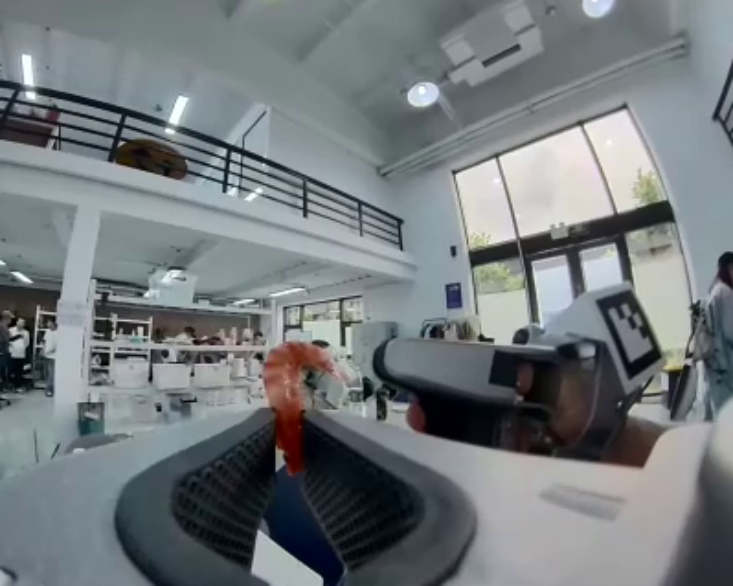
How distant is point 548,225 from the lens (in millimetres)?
4564

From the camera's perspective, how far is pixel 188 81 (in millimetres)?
3367

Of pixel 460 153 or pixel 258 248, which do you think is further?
pixel 460 153

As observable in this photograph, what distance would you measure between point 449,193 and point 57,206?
609.3cm

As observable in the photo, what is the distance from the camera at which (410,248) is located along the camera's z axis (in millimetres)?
5803

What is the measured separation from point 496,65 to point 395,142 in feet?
9.205

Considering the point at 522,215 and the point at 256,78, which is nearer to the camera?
the point at 256,78

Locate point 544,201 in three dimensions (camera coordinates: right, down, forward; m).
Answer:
(3.205, -1.540, 4.617)

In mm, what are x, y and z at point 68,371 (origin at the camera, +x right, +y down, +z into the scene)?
(-2244, 685, 1335)

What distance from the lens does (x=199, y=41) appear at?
2580 mm

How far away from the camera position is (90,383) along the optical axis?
5.269 ft

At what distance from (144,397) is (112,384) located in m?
0.451

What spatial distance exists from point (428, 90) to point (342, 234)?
2.778 meters

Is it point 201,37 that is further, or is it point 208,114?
point 208,114

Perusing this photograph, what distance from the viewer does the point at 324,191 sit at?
438.2cm

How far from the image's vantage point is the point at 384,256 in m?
4.837

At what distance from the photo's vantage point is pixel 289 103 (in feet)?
12.447
